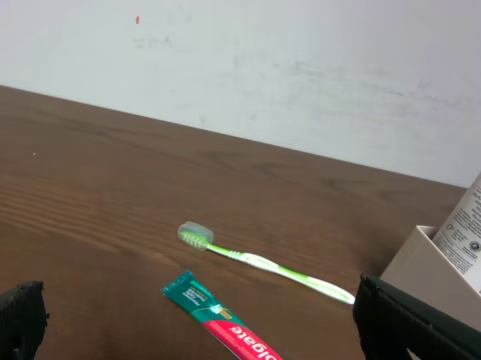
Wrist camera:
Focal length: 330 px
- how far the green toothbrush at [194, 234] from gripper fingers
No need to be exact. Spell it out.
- twenty-six centimetres
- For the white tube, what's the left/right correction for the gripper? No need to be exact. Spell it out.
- twenty-one centimetres to the right
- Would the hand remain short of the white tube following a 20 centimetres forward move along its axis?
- no
